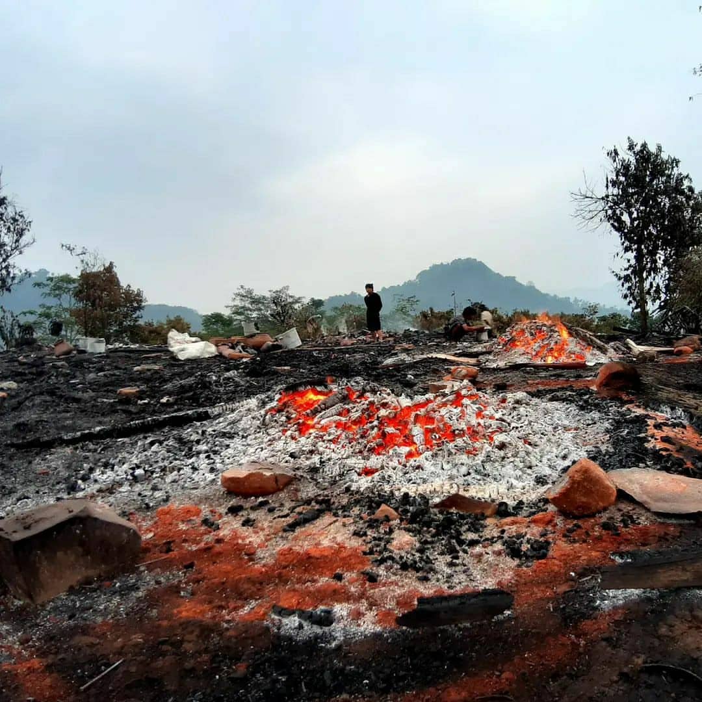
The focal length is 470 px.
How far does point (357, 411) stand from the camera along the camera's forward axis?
16.2ft

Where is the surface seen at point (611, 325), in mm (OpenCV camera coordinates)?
(8759, -862, 15812)

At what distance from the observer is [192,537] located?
330 cm

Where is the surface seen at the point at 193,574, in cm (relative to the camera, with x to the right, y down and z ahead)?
(-94, 134, 282)

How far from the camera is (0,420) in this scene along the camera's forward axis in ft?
20.5

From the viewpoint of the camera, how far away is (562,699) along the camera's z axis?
1731 millimetres

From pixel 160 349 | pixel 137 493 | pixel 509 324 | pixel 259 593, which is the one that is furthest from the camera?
pixel 509 324

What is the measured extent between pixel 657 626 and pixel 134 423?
536 centimetres

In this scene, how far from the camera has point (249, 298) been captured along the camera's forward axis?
28266 millimetres

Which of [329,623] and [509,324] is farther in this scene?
[509,324]

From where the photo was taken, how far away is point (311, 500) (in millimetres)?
3754

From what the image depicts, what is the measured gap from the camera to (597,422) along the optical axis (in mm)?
4723

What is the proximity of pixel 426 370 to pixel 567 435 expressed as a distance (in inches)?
124

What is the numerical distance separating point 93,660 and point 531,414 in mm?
4184

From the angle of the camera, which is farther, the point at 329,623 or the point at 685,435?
the point at 685,435

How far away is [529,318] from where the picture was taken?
1291cm

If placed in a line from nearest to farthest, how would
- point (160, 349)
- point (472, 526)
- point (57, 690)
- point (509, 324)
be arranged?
1. point (57, 690)
2. point (472, 526)
3. point (160, 349)
4. point (509, 324)

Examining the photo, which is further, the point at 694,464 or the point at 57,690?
the point at 694,464

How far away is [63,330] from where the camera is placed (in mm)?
23578

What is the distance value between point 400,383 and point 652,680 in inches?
193

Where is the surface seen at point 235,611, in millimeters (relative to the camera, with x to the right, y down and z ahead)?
(-595, 1342, 2430)

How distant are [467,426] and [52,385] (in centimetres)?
683

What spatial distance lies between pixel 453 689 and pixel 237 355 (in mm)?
8556
